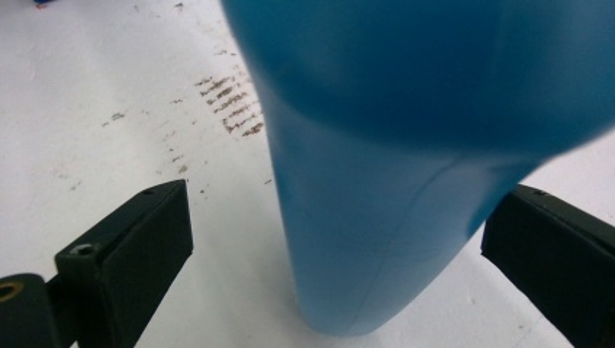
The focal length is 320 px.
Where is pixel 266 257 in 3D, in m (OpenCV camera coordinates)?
(-0.023, 0.047, 0.177)

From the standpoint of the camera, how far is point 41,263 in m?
0.176

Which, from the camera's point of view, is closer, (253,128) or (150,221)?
(150,221)

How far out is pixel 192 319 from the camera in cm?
16.0

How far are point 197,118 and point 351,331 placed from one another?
0.570 ft

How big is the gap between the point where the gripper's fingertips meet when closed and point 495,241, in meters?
0.052

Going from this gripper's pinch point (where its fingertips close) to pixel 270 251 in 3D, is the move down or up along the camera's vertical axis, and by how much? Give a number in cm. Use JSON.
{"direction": "down", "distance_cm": 3.8}

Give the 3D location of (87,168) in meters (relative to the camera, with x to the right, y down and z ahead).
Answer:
(-0.146, -0.003, 0.208)

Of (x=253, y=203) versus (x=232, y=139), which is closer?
(x=253, y=203)

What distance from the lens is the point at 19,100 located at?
24.1cm

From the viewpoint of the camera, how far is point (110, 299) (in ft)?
0.197

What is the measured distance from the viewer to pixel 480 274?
6.71 inches

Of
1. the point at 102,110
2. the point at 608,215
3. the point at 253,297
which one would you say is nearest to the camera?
the point at 253,297

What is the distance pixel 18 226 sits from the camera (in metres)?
0.187

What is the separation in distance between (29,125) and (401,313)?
28.1cm

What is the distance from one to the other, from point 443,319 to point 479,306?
21mm

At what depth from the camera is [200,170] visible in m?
0.206

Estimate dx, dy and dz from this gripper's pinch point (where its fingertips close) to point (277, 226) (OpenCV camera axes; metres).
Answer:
(-0.026, 0.025, 0.074)

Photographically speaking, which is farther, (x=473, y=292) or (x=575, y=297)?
(x=473, y=292)

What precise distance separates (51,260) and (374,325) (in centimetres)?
18.0

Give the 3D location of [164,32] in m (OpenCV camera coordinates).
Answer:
(-0.129, -0.128, 0.284)

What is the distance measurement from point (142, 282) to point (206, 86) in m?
0.204

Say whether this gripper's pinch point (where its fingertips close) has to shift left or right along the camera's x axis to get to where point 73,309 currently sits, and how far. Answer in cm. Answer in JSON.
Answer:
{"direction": "left", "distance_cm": 5.3}

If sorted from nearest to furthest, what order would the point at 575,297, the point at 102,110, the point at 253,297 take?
the point at 575,297 < the point at 253,297 < the point at 102,110

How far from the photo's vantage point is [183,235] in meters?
0.091

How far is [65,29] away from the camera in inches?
11.34

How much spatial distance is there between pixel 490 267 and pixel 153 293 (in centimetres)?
17.1
